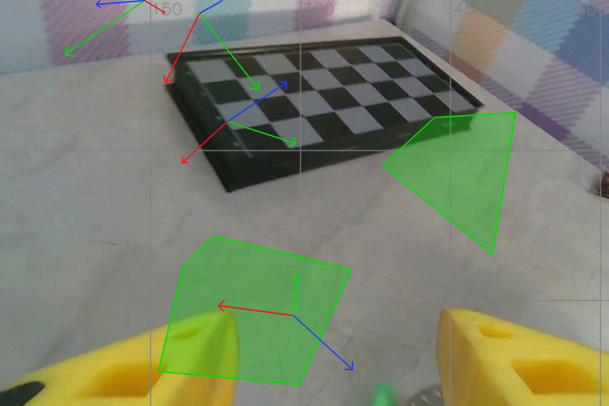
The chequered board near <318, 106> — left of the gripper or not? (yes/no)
Yes
